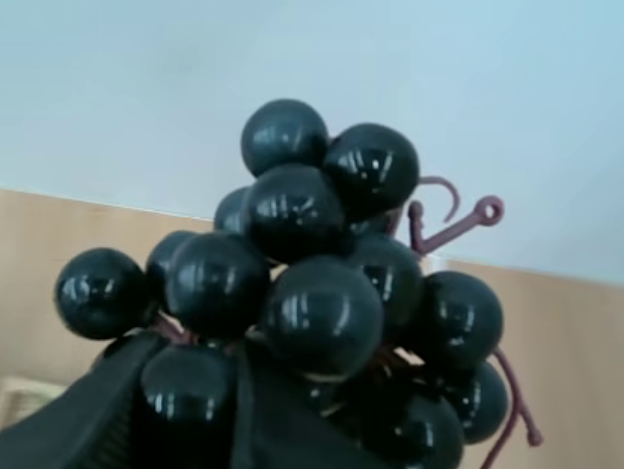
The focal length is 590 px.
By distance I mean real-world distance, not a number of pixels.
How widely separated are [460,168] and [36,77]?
26.5 cm

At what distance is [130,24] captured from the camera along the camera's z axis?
0.942 feet

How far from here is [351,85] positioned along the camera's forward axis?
0.312m

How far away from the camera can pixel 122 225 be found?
45.9 centimetres

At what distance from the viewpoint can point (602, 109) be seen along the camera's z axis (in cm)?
30.9

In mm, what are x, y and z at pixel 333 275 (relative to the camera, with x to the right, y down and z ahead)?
(4, 7, 108)

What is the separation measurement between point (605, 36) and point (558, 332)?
0.265 meters

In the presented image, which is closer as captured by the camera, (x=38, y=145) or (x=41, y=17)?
(x=41, y=17)

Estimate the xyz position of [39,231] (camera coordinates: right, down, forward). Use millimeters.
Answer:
(-215, -2, 447)

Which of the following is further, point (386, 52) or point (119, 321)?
point (386, 52)

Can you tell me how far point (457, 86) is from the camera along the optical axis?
0.999 ft

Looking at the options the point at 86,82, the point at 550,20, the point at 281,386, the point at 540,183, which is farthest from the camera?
the point at 540,183

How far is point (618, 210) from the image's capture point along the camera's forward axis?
0.395 metres

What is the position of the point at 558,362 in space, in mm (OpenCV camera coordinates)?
(183, 95, 456)

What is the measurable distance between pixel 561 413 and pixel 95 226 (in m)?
0.376

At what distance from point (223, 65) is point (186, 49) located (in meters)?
0.022

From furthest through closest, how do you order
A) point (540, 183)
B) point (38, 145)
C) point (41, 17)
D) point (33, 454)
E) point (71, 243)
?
point (71, 243)
point (38, 145)
point (540, 183)
point (41, 17)
point (33, 454)

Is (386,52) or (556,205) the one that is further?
(556,205)

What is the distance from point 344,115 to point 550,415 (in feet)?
0.883

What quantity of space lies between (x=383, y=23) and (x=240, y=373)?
0.214 m

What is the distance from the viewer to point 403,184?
12.8 cm

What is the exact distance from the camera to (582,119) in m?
0.318

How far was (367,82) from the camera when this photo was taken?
0.309 metres
